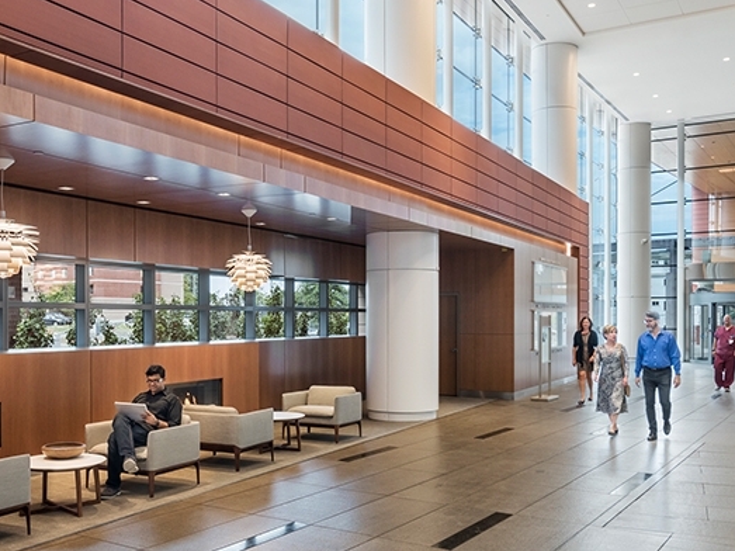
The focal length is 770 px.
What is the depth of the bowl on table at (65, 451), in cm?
681.6
